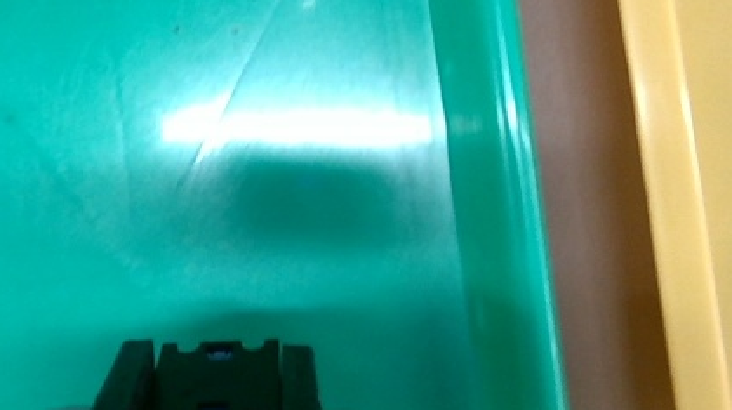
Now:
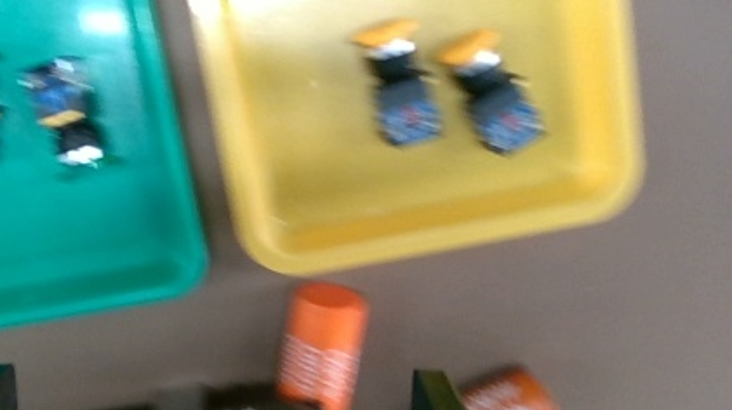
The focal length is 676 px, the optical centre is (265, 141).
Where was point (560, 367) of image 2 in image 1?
out of view
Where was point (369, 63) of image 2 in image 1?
out of view
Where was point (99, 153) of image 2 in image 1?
out of view
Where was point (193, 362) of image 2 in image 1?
out of view
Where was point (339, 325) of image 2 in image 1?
out of view
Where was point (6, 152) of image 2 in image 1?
out of view
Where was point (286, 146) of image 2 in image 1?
out of view
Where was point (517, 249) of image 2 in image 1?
out of view
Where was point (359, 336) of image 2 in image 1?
out of view
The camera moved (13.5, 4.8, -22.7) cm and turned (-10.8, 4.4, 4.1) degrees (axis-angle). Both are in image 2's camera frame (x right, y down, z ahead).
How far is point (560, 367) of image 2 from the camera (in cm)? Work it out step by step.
In image 1: out of view, so can't triangulate
Depth ≈ 48.5 cm
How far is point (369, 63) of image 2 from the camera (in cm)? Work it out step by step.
In image 1: out of view, so can't triangulate
Depth ≈ 43.2 cm
